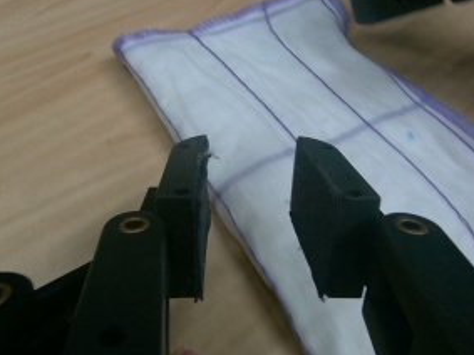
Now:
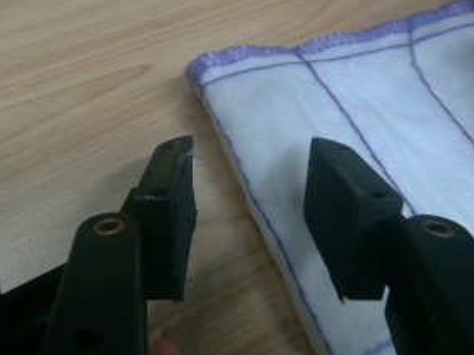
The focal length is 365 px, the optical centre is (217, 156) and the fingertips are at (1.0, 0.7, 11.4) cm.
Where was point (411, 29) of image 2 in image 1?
[265, 8]
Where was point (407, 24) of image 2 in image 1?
[262, 5]
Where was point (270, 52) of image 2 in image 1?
[170, 32]
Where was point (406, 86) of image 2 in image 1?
[266, 44]
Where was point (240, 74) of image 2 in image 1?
[150, 46]
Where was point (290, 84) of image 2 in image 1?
[186, 51]
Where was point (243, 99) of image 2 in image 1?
[154, 62]
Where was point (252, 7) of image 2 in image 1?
[161, 10]
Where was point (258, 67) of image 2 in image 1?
[162, 41]
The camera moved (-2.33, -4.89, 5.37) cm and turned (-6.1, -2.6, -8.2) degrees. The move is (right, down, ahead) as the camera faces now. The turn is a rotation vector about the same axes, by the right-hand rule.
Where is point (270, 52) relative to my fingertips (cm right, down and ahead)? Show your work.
Same point in image 1: (170, 32)
Lens distortion: small
Corrected for the turn = (170, 32) rotated by (6.1, 2.6, 8.2) degrees = (207, -17)
Parallax in y = -17 − 52 = -69 px
Pixels from centre = -17 − 156 = -173 px
Depth = (focal length × move down − pixels from centre × move ahead) ÷ parallax = (365 × (-4.89) − (-173) × 5.37) ÷ (-69) = (-1784.85 − (-929.01)) ÷ (-69) = -855.84 ÷ (-69) = 12.4 cm
Right of the camera = (x − centre x) × depth ÷ focal length = (270 − 217) × 12.4 ÷ 365 = 1.8 cm
Down from the camera = (y − centre y) × depth ÷ focal length = (52 − 156) × 12.4 ÷ 365 = -3.5 cm
Offset = (right, down, depth) − fingertips = (1.8, -3.5, 12.4) − (1.0, 0.7, 11.4) = (0.8, -4.2, 1.0) cm
Would the fingertips close on that exact spot? no
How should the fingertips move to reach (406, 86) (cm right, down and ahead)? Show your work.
Same point in image 1: (266, 44)
Lens distortion: small
Corrected for the turn = (266, 44) rotated by (6.1, 2.6, 8.2) degrees = (304, 9)
Parallax in x = 304 − 406 = -102 px
Pixels from centre = 304 − 217 = 87 px
Depth = (focal length × move right − pixels from centre × move ahead) ÷ parallax = (365 × (-2.33) − 87 × 5.37) ÷ (-102) = (-850.45 − 467.19) ÷ (-102) = -1317.64 ÷ (-102) = 12.9 cm
Right of the camera = (x − centre x) × depth ÷ focal length = (406 − 217) × 12.9 ÷ 365 = 6.7 cm
Down from the camera = (y − centre y) × depth ÷ focal length = (86 − 156) × 12.9 ÷ 365 = -2.5 cm
Offset = (right, down, depth) − fingertips = (6.7, -2.5, 12.9) − (1.0, 0.7, 11.4) = (5.7, -3.2, 1.5) cm
Would the fingertips close on that exact spot? no
